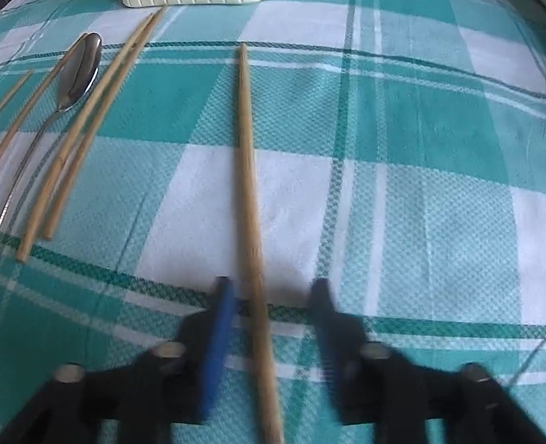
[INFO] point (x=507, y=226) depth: 14 centimetres
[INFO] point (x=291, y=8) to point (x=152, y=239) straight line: 22 centimetres
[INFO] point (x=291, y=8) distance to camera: 24 centimetres
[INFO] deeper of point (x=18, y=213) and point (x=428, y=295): Point (x=18, y=213)
